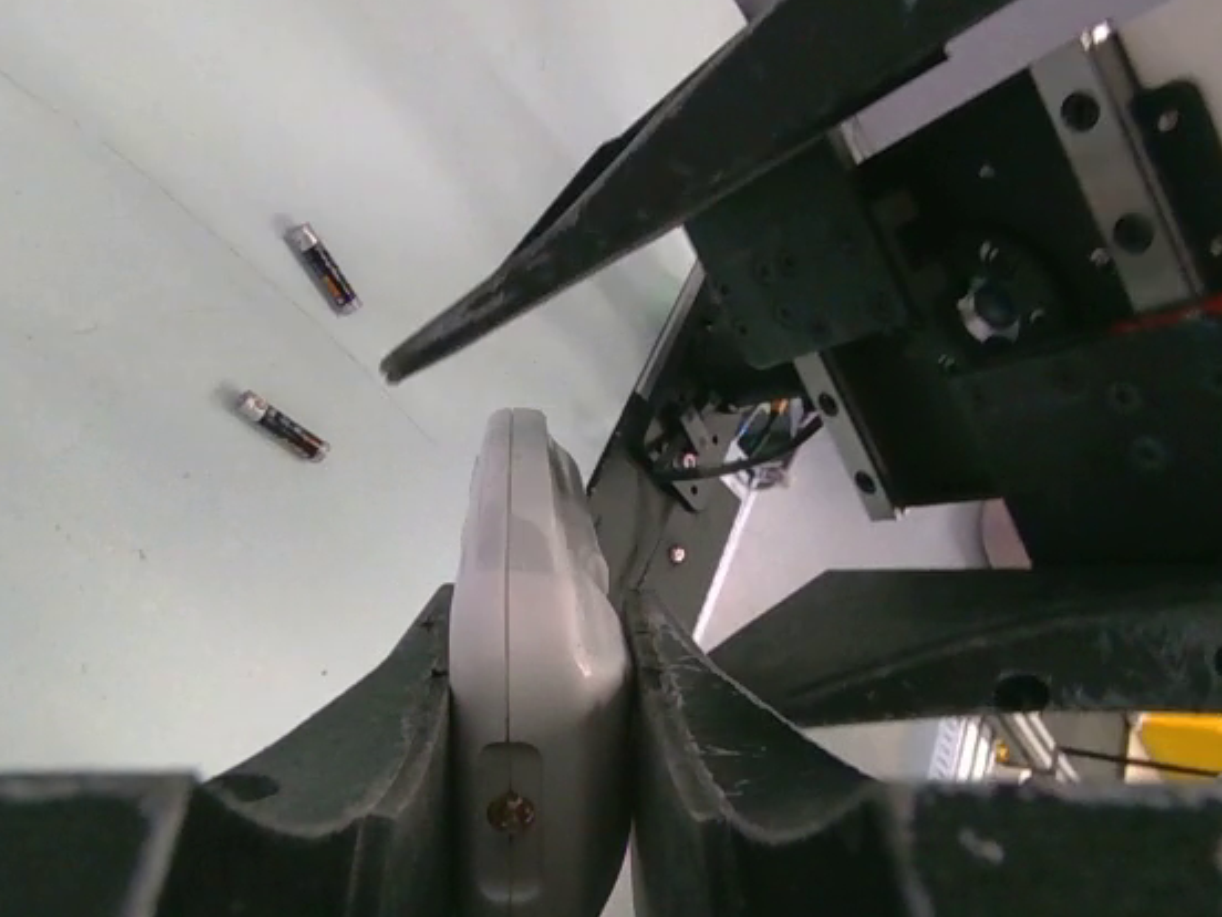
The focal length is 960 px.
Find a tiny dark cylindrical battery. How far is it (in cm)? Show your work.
Position in the image: (299, 235)
Opposite edges: (295, 226), (351, 311)
Span in the image = sqrt((351 - 295)^2 + (311 - 226)^2) = 102 px
Real span: about 4.3 cm
Depth = focal length * real span / span in the image = 960 * 4.3 / 102 = 40.5 cm
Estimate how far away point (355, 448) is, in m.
0.429
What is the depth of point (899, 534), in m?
0.790
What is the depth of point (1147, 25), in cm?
13.9
